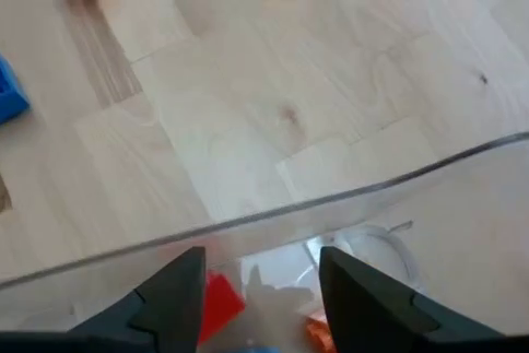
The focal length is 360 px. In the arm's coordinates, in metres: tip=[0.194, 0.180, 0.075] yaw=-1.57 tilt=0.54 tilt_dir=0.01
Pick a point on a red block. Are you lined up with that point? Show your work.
Red block: at (223, 305)
Spot straight below the gripper: (249, 261)
Gap right in the picture ≈ -0.013 m
Gap up in the picture ≈ -0.022 m
Picture right, in the arm's axes = (cos(yaw), sin(yaw)) = (cos(-1.57), sin(-1.57)) = (0.001, -1.000)
Picture up, in the arm's axes = (-sin(yaw), cos(yaw)) = (1.000, 0.001)
Move = gap right × picture right + gap up × picture up = -0.013 × (0.001, -1.000) + (-0.022) × (1.000, 0.001) = (-0.022, 0.013) m
New position = tip + move = (0.194, 0.180) + (-0.022, 0.013) = (0.172, 0.193) m
Distance to move = √((-0.022)² + 0.013²) = 0.026 m
Lined up (within 0.02 m)? 0.026 ≥ 0.02, so no
